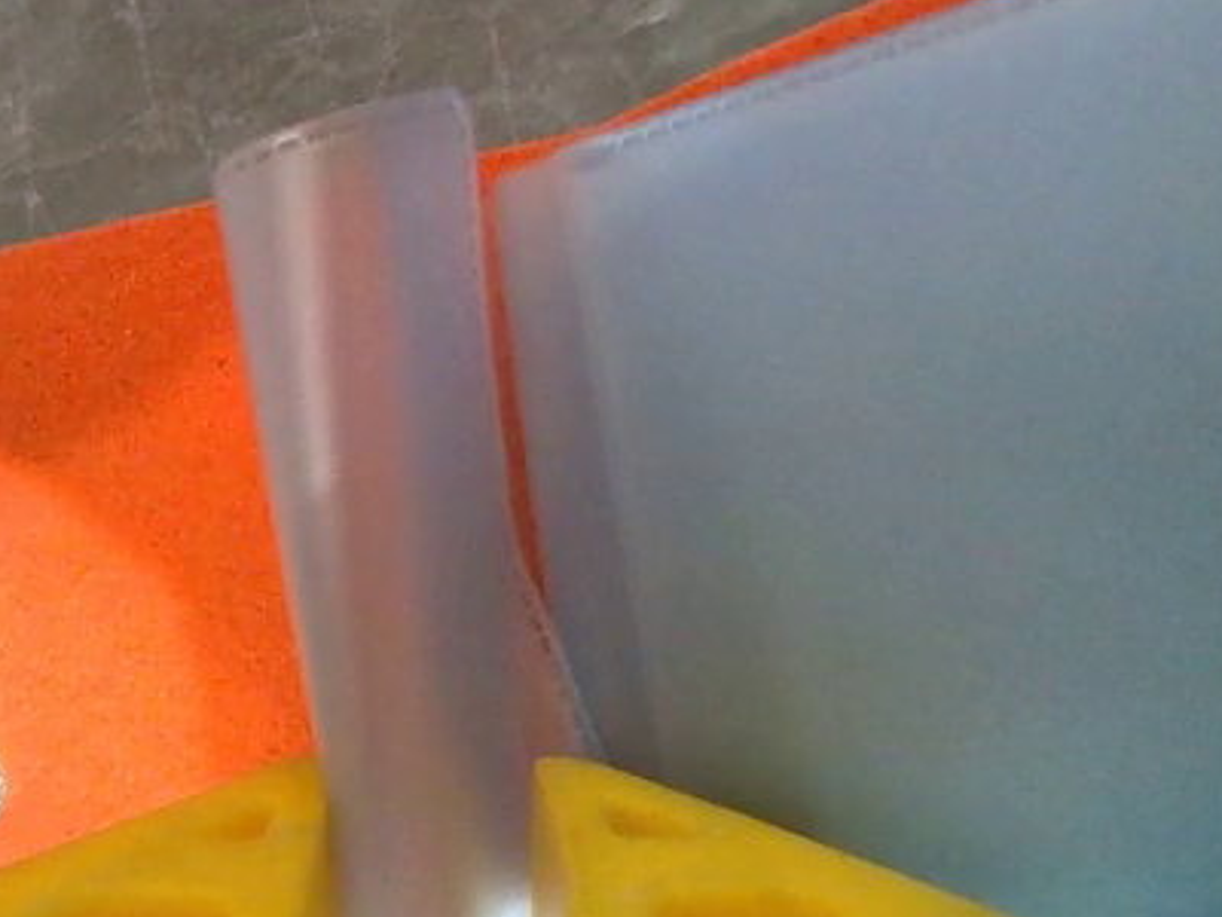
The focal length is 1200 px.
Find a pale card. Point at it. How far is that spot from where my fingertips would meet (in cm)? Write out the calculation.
Where the fingertips would meet: at (444, 818), depth: about 9.3 cm
Pale card: at (365, 441), depth: about 8.1 cm
Ahead = object depth - fingertip depth = 8.1 - 9.3 = -1.2 cm
Right of the fingertips: about -0.5 cm
Down from the fingertips: about -3.0 cm
Total distance = sqrt(ahead^2 + right^2 + down^2) = sqrt((-1.2)^2 + (-0.5)^2 + (-3.0)^2) = 3.3 cm
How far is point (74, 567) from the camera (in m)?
0.11
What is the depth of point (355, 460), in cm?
8.1
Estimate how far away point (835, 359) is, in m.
0.08
